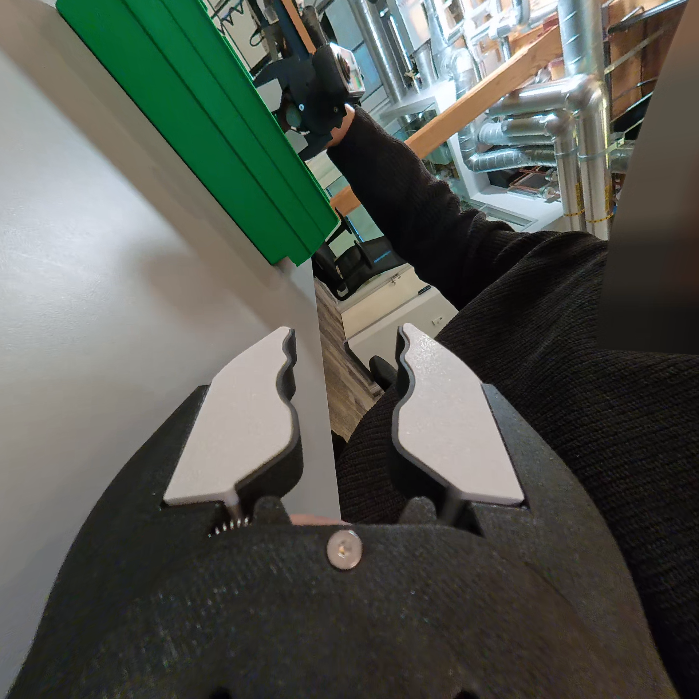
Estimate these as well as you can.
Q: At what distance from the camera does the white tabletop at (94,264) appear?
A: About 13.9 cm from the camera.
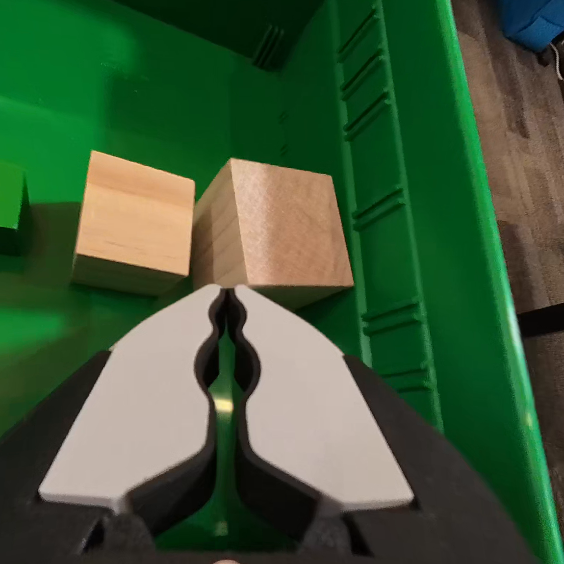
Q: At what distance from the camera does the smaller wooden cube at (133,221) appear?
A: About 13.6 cm from the camera.
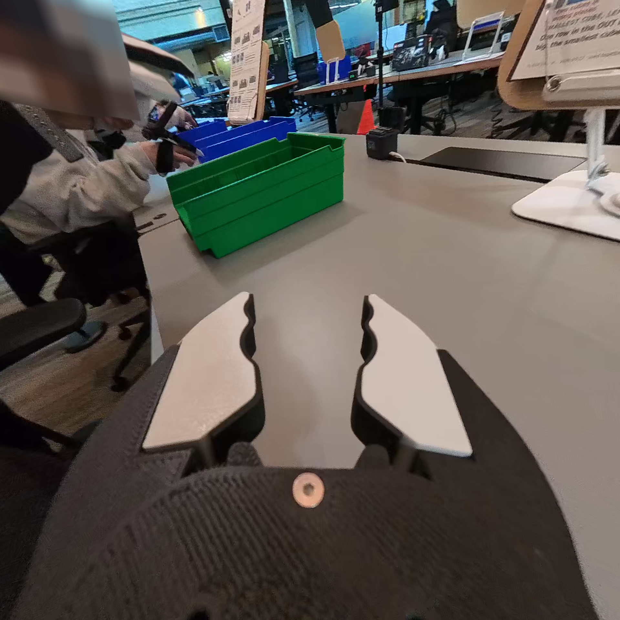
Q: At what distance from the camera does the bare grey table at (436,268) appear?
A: About 31.0 cm from the camera.
